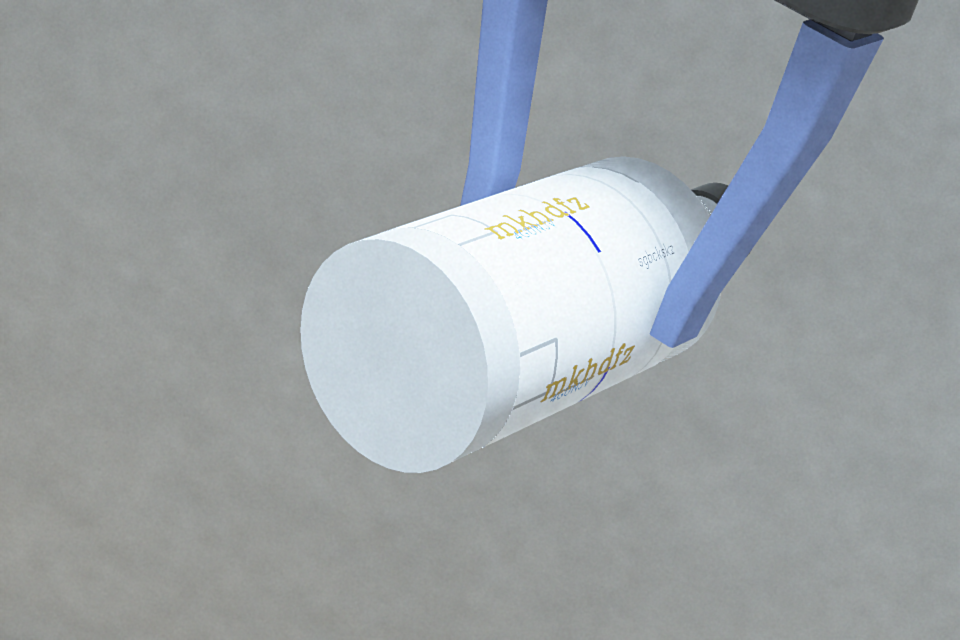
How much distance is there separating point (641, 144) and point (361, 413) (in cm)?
39.3

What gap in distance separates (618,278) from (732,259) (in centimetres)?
3.4

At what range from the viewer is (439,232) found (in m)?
0.62

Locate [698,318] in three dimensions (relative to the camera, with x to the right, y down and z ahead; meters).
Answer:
(0.066, 0.000, 0.660)

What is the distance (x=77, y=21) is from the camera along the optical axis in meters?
1.09

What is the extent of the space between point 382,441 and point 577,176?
0.11 meters

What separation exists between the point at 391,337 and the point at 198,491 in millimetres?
825

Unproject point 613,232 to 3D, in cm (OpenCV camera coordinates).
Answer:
(4.0, -2.6, 65.4)

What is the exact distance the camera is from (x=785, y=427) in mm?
1109

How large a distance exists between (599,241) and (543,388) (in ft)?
0.17

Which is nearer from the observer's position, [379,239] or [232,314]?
[379,239]

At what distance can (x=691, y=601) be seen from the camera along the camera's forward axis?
1.27 meters

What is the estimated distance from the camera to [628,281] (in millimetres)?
651

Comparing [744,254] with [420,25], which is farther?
[420,25]

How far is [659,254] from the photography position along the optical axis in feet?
2.18

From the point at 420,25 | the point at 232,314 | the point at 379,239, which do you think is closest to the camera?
the point at 379,239

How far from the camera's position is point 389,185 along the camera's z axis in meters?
1.09

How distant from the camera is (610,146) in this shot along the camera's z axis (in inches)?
39.44

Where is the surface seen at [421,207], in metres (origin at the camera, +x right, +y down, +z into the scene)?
(-0.029, -0.057, 1.094)

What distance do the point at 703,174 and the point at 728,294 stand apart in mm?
81

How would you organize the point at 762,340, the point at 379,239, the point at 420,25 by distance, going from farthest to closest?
the point at 762,340
the point at 420,25
the point at 379,239

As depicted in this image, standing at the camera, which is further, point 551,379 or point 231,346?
point 231,346

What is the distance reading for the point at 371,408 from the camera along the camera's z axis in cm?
62.8
